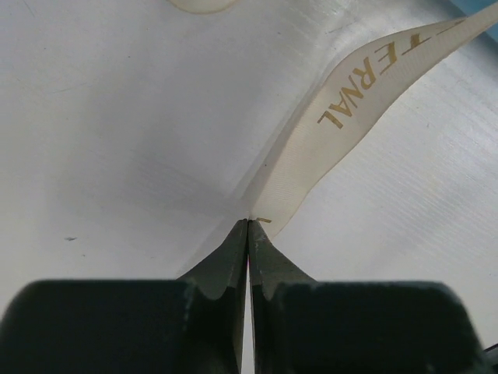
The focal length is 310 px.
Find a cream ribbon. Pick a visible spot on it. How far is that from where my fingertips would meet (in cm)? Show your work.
Where the fingertips would meet: pixel (247, 227), depth ≈ 14.9 cm
Cream ribbon: pixel (370, 78), depth ≈ 11.6 cm
Ahead = object depth - fingertip depth = 11.6 - 14.9 = -3.3 cm
Right of the fingertips ≈ 4.8 cm
Down from the fingertips ≈ -6.0 cm
Straight-line distance = √(ahead² + right² + down²) = √((-3.3)² + 4.8² + (-6.0)²) = 8.4 cm
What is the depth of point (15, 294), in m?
0.21
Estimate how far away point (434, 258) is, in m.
0.17
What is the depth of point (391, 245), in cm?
16.4
